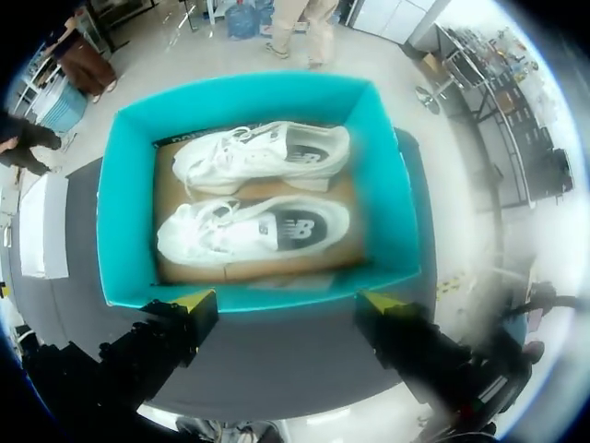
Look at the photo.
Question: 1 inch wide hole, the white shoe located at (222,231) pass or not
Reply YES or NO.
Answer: NO

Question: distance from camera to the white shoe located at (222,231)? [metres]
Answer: ~0.238 metres

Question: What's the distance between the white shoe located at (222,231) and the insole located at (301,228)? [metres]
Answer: ~0.116 metres

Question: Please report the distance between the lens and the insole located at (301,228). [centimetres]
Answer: ~29.1 centimetres

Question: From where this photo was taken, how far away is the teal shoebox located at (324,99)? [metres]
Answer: ~0.264 metres

